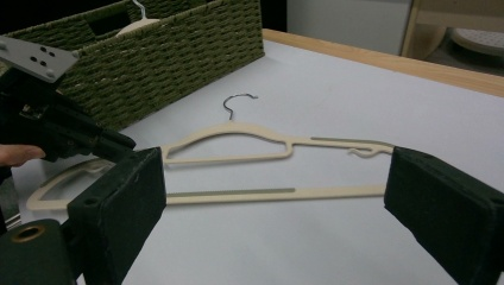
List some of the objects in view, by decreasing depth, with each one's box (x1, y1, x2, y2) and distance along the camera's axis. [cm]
beige clothes hanger: [116, 0, 159, 37]; 51.4 cm
green woven basket: [7, 0, 264, 129]; 35.0 cm
beige clothes hanger: [27, 94, 393, 210]; 28.2 cm

